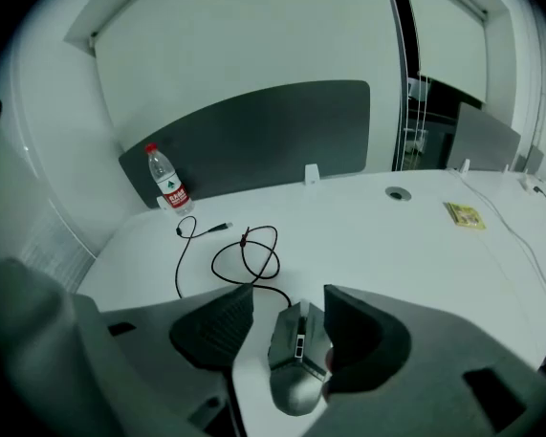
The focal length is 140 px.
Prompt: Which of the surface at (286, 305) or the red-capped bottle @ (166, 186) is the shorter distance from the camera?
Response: The surface at (286, 305)

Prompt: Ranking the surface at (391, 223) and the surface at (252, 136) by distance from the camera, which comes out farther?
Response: The surface at (252, 136)

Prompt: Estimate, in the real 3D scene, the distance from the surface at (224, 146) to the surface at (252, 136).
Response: 8.0cm

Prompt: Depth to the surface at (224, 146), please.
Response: 33.7cm

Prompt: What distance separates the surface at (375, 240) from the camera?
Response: 20.8cm

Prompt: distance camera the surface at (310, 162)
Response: 34.8cm

